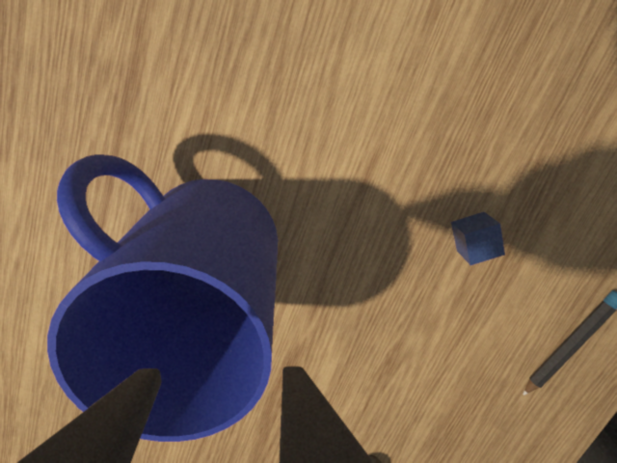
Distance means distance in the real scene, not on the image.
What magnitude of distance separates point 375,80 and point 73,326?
192 millimetres

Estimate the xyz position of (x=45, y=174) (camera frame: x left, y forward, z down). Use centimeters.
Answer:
(15.4, 24.2, -3.4)

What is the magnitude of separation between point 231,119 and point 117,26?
7.3cm

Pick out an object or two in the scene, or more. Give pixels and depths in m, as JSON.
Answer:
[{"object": "cube", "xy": [478, 238], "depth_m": 0.246}, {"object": "mug", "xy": [169, 305], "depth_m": 0.250}, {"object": "pencil", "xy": [573, 342], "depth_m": 0.295}]

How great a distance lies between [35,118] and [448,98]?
233 millimetres

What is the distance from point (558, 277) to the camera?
28.4 cm

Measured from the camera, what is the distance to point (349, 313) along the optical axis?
287mm

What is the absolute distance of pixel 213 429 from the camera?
17.1 cm

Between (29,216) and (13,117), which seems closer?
(13,117)

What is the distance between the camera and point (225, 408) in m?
0.178

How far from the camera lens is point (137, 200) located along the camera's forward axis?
250 mm

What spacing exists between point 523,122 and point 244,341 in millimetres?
204

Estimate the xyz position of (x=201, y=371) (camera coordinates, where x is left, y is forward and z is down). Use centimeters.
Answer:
(5.4, 20.7, 7.0)

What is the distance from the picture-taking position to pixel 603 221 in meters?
0.270

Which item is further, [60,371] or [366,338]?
[366,338]

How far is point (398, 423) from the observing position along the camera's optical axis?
0.327 meters

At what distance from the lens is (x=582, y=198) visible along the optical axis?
26.4 cm

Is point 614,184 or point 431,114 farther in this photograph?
point 614,184
